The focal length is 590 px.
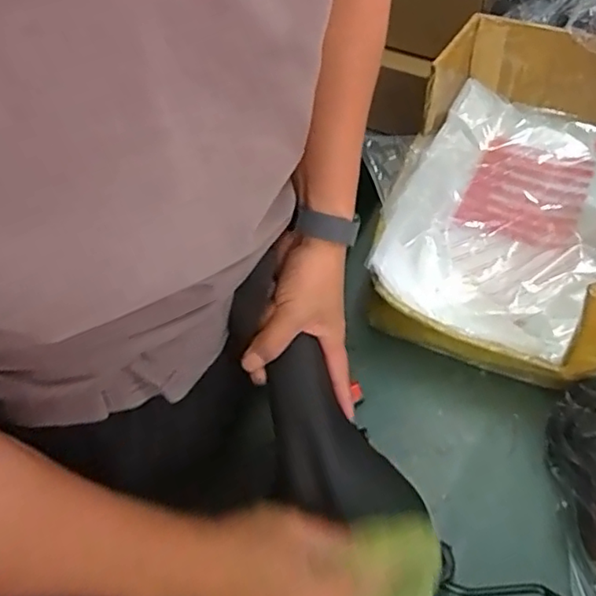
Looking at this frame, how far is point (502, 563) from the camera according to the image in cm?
60.3

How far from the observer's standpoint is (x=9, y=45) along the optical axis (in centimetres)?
19.5

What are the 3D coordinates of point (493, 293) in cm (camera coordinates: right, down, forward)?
(23.0, -0.8, 67.1)

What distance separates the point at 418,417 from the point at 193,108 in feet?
1.610

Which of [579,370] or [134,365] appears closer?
[134,365]

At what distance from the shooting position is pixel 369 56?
443 mm

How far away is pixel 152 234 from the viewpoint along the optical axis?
12.64 inches

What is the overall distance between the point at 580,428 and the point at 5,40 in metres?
0.587

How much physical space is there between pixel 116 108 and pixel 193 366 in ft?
0.883

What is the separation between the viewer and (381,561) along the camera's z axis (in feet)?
1.735

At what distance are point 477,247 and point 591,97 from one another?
0.298m

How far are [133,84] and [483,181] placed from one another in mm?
633

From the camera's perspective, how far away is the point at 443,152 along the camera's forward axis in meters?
0.791

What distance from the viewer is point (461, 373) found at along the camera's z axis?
2.320 ft

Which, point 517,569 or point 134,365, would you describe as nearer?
point 134,365

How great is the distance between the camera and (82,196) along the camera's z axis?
0.872 ft

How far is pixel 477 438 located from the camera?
67.1 centimetres

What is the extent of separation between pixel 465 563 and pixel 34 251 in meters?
0.518

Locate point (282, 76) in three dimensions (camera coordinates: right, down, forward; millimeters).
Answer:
(-9, -137, 349)

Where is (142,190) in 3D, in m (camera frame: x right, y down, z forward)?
(-0.073, -0.056, 0.299)
